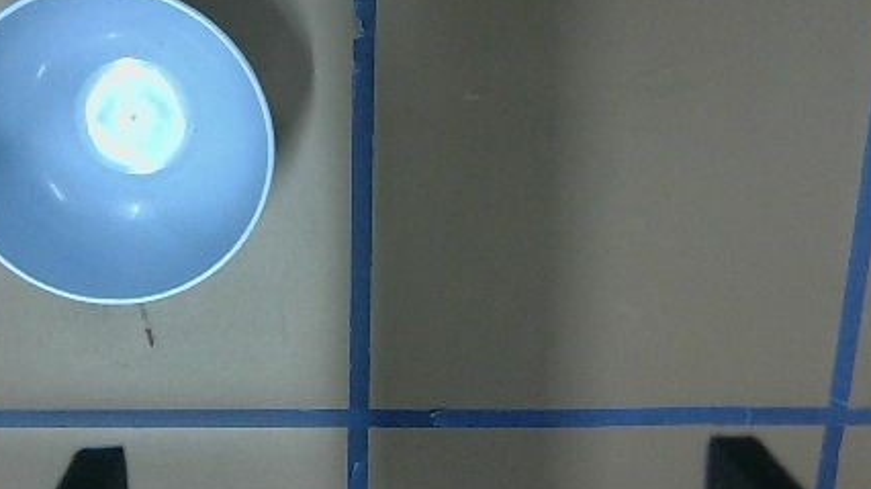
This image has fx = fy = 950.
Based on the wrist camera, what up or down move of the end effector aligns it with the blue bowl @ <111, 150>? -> Up by 1.3cm
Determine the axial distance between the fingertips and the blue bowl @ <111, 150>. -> 27.8cm
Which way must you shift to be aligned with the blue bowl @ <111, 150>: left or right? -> Left
